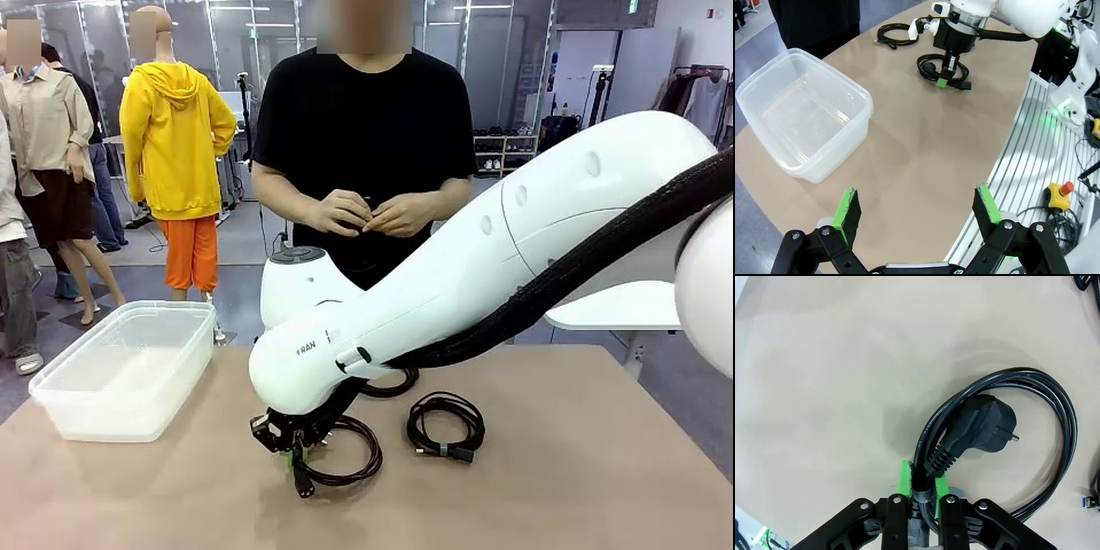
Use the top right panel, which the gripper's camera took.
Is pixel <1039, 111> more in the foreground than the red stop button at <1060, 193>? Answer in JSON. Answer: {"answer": false}
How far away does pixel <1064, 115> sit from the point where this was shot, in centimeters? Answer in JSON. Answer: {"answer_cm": 76}
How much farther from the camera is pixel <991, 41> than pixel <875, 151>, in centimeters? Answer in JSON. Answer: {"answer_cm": 30}
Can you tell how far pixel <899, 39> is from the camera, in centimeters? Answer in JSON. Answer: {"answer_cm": 68}
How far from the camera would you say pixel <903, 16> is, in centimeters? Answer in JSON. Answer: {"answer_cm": 77}
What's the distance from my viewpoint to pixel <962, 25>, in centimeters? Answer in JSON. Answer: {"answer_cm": 37}
